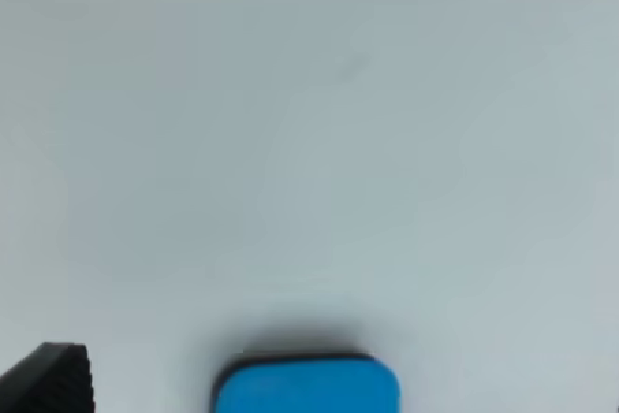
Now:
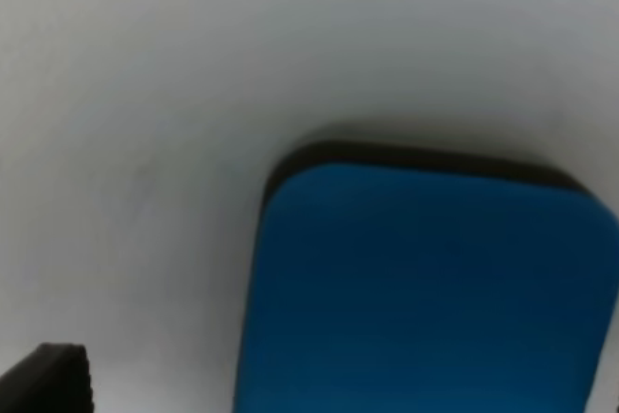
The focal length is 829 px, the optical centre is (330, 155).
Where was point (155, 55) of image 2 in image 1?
[160, 318]
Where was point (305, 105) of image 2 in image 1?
[247, 330]
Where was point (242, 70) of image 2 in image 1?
[210, 317]
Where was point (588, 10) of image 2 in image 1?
[384, 254]
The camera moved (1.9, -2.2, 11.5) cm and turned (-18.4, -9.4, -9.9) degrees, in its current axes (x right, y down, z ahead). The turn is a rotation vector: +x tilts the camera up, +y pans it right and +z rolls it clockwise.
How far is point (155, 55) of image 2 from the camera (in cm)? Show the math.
In image 1: (160, 318)
Lens distortion: small
Corrected for the turn = (160, 318) rotated by (18.4, 9.4, 9.9) degrees = (298, 30)
Parallax in x = 298 − 155 = 143 px
Pixels from centre = 298 − 330 = -32 px
Depth = (focal length × move right − pixels from centre × move ahead) ÷ parallax = (829 × 1.9 − (-32) × 11.5) ÷ 143 = (1575.1 − (-368)) ÷ 143 = 1943.1 ÷ 143 = 13.6 cm
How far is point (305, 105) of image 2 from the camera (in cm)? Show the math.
In image 1: (247, 330)
Lens distortion: small
Corrected for the turn = (247, 330) rotated by (18.4, 9.4, 9.9) degrees = (379, 57)
Parallax in x = 379 − 305 = 74 px
Pixels from centre = 379 − 330 = 49 px
Depth = (focal length × move right − pixels from centre × move ahead) ÷ parallax = (829 × 1.9 − 49 × 11.5) ÷ 74 = (1575.1 − 563.5) ÷ 74 = 1011.6 ÷ 74 = 13.7 cm
